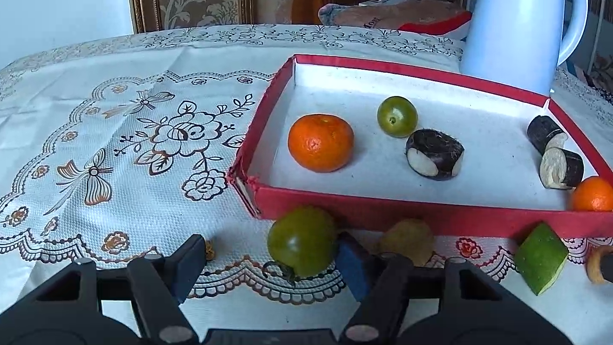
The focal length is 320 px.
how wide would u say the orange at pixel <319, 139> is 4.3cm
